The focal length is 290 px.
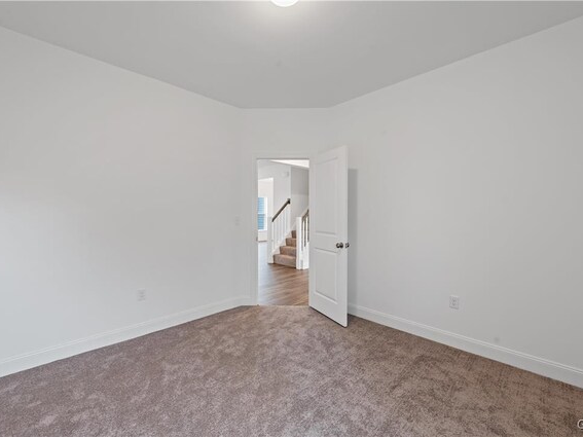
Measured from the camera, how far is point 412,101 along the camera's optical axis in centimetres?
300

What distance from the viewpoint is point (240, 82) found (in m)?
3.04

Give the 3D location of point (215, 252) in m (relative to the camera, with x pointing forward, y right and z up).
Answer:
(3.57, -0.95, -0.42)

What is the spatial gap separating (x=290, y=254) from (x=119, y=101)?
4.75 m

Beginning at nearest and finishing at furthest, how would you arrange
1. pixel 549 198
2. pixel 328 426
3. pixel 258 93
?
pixel 328 426
pixel 549 198
pixel 258 93

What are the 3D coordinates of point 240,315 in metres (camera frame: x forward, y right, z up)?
(3.47, -0.62, -1.17)

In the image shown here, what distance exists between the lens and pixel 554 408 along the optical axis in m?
1.88

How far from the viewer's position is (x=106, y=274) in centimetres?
267

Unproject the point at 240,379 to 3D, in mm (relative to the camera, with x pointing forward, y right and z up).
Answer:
(2145, -386, -1205)

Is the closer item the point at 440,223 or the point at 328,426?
the point at 328,426

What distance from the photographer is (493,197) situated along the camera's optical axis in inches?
98.2

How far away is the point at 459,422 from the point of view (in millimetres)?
1739

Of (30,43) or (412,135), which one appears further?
(412,135)

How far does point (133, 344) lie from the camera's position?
8.83 feet

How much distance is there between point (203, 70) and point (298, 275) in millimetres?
4042

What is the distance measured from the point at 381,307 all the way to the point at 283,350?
1306mm

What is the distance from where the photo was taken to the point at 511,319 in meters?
2.42

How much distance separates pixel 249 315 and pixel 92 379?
5.46 ft

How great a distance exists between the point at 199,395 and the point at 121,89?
9.04ft

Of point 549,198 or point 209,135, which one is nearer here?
point 549,198

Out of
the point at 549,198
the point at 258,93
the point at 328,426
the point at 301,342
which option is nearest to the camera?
the point at 328,426

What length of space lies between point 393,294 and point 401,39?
2433 mm

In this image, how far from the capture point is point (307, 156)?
12.4ft
